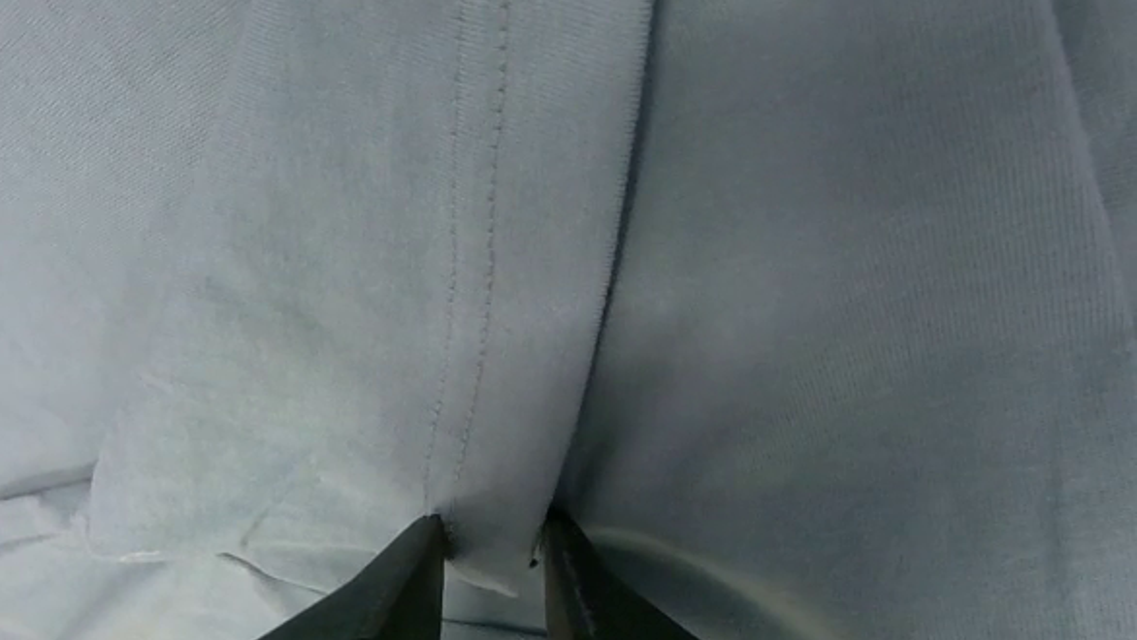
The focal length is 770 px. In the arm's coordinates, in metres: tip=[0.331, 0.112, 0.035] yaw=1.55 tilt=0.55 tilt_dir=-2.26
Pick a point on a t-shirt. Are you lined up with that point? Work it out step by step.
T-shirt: pixel (478, 194)
Where the gripper would land: (493, 531)
Gap right in the image ~ 0.000 m
Gap up in the image ~ 0.064 m
Image right, in the arm's axes = (cos(yaw), sin(yaw)) = (cos(1.55), sin(1.55)) = (0.021, 1.000)
Image up, in the arm's axes = (-sin(yaw), cos(yaw)) = (-1.000, 0.021)
Move = gap right * image right + gap up * image up = 0.000 * (0.021, 1.000) + 0.064 * (-1.000, 0.021) = (-0.064, 0.001) m
Target = tip + move = (0.331, 0.112) + (-0.064, 0.001) = (0.267, 0.113) m
Distance to move = sqrt((-0.064)**2 + 0.001**2) = 0.064 m
Lined up (within 0.02 m)? 0.064 >= 0.02, so no
